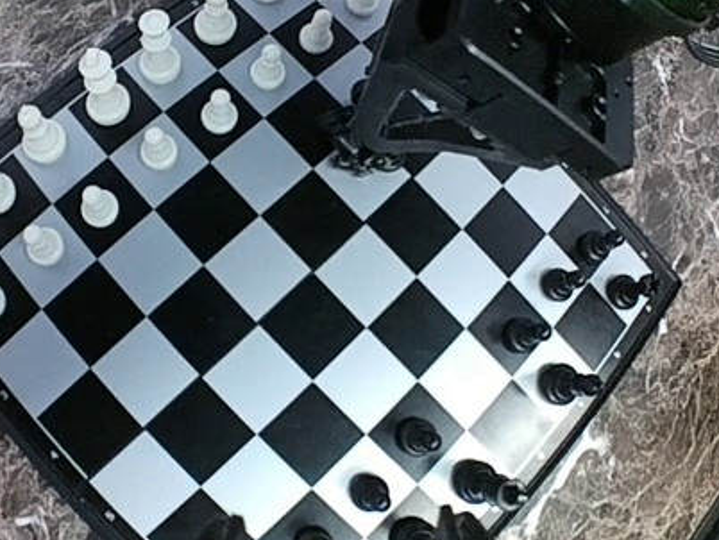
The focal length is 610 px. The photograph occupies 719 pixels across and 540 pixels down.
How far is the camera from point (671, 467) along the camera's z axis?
297 millimetres

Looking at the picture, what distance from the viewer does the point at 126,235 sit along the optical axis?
240 mm

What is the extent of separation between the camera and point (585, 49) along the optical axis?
0.146 meters

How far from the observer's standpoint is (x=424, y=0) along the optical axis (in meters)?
0.151

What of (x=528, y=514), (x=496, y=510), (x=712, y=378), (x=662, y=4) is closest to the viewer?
(x=662, y=4)

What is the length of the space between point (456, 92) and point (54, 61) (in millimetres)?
214

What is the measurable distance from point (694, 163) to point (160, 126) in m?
0.307

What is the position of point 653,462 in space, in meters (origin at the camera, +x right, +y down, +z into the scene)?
(0.158, 0.105, 0.295)

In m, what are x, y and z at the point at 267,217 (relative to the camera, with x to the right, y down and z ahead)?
(-0.039, -0.022, 0.255)

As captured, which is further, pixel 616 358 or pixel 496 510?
pixel 616 358

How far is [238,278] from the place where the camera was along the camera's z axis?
0.248 meters

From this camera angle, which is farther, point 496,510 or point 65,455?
point 496,510

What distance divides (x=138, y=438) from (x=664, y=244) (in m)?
0.287

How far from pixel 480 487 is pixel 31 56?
11.29 inches

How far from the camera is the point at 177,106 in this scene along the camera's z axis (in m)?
0.254

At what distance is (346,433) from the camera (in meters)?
0.247

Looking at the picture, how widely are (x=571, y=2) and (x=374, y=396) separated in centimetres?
17.2

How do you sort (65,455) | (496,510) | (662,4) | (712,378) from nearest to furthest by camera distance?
(662,4), (65,455), (496,510), (712,378)

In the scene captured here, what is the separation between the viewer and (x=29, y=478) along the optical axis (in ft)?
0.749

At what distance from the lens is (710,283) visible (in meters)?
0.324

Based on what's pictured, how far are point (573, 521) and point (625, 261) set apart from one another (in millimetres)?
133

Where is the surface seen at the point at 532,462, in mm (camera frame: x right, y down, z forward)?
(78, 87, 262)

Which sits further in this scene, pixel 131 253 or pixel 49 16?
pixel 49 16
